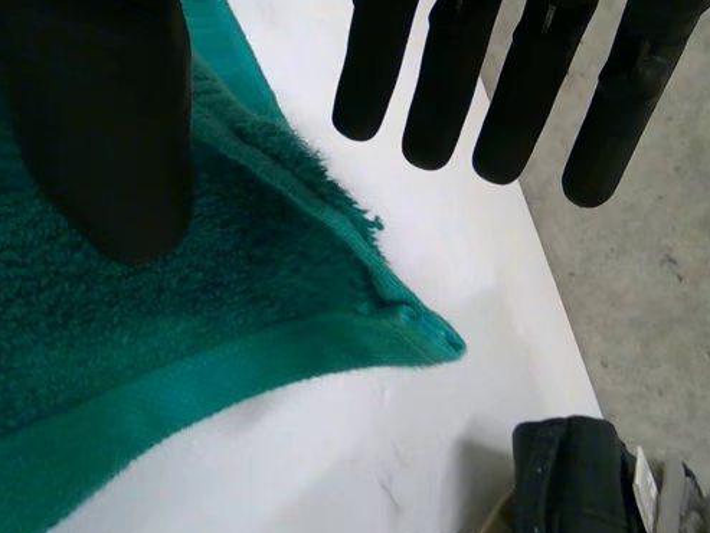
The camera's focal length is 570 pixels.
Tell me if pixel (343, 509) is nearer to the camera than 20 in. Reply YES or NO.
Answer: YES
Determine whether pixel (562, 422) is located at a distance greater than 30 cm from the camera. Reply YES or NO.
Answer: NO
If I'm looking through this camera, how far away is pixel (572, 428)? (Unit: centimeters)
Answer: 23 cm
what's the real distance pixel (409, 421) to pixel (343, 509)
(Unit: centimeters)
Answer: 6 cm
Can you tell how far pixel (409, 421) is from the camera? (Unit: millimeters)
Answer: 254 mm
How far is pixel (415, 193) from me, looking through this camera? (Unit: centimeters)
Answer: 36 cm
